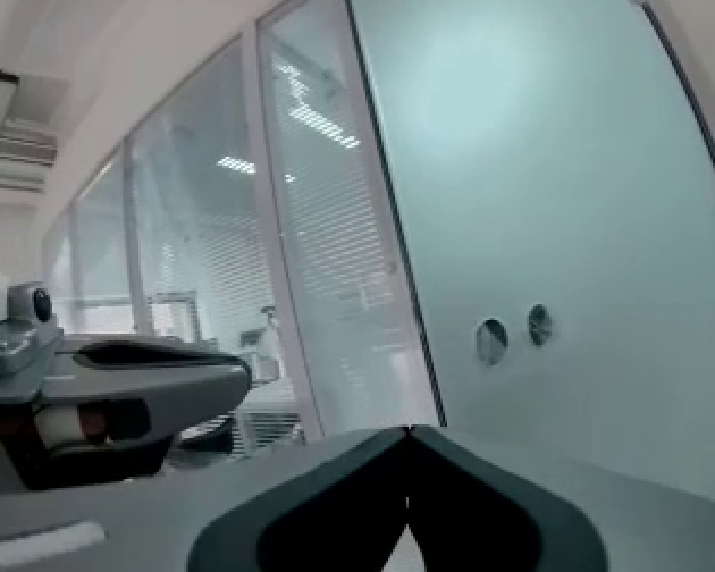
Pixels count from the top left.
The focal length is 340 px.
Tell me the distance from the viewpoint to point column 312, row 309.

Around 1102 millimetres.

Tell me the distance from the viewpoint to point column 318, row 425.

Around 1105 millimetres.

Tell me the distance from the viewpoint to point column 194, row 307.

Around 1426 millimetres.

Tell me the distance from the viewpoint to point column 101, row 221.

Around 1944 millimetres.

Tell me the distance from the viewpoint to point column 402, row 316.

Around 940 millimetres.

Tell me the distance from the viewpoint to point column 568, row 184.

Around 704 millimetres.

